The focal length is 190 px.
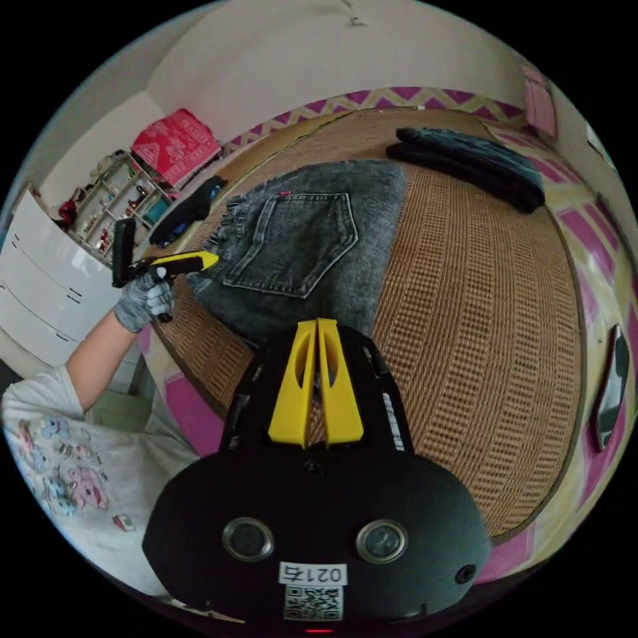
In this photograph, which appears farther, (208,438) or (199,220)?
(199,220)

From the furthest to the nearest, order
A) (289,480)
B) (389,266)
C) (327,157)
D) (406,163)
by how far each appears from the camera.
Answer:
(327,157), (406,163), (389,266), (289,480)

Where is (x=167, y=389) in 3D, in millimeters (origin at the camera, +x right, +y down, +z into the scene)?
(-352, 145, 328)

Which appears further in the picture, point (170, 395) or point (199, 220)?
point (199, 220)

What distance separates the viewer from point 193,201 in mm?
643

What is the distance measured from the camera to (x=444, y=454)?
0.445 feet

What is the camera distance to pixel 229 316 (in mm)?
293

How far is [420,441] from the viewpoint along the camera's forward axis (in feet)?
0.49

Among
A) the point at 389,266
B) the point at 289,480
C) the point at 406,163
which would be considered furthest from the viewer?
the point at 406,163

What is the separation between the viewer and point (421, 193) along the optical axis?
0.887 ft

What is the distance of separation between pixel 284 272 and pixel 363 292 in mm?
131

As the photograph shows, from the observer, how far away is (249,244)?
350 mm

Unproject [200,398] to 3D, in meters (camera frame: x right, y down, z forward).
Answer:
(-0.216, 0.129, 0.278)

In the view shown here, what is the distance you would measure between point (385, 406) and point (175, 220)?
105.7 cm

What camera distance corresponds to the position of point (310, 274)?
10.13 inches

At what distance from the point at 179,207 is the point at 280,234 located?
0.89 m

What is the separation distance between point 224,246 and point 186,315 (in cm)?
19.0

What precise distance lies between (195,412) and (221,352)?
0.12 metres

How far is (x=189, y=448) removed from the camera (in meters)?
0.25

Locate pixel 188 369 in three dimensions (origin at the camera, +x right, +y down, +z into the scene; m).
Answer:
(-0.267, 0.087, 0.314)

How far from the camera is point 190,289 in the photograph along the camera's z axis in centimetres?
42.7

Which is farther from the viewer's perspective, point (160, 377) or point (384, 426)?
point (160, 377)

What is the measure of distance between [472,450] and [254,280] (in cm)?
37.5
